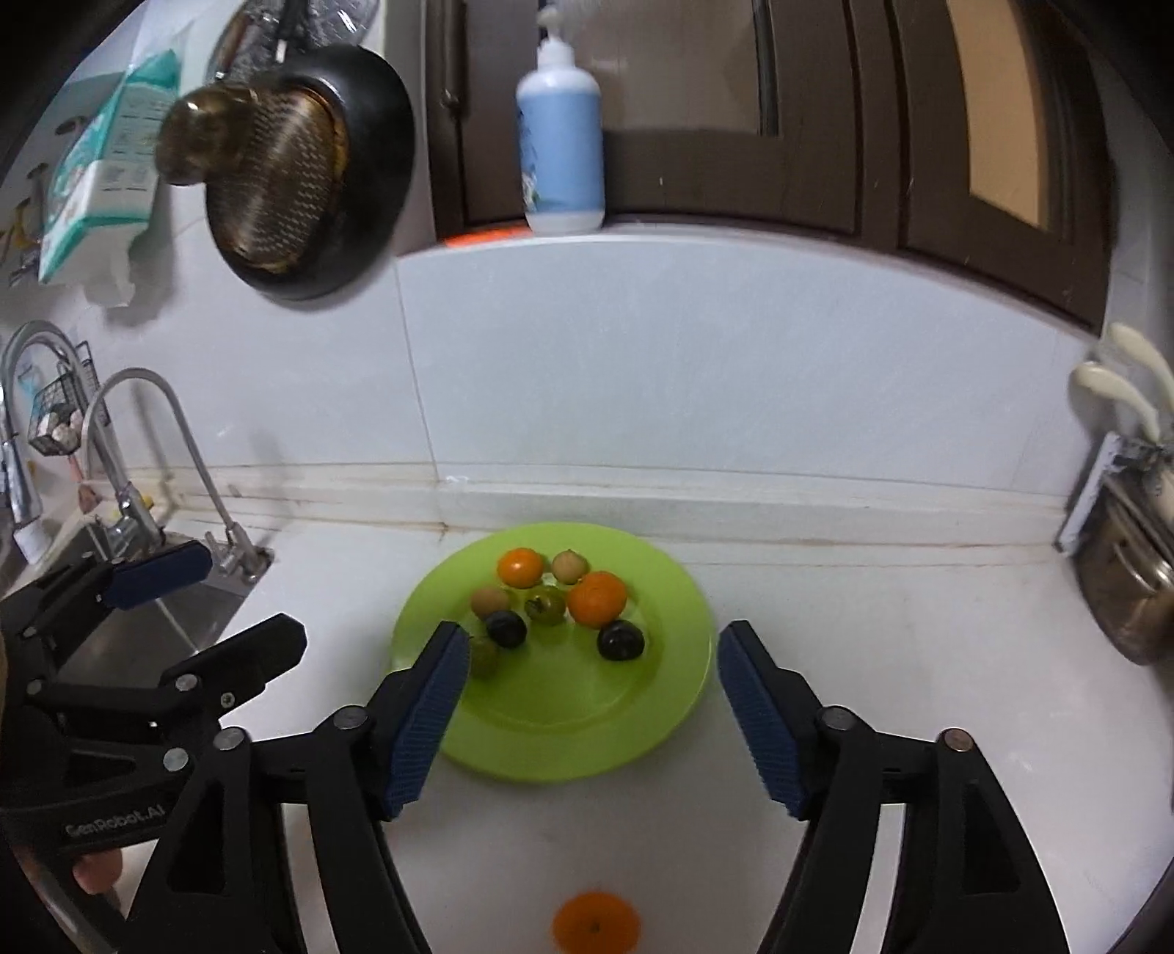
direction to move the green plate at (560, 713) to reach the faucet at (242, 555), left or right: left
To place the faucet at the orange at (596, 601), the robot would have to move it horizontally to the right in the image.
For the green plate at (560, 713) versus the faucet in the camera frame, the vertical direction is down.
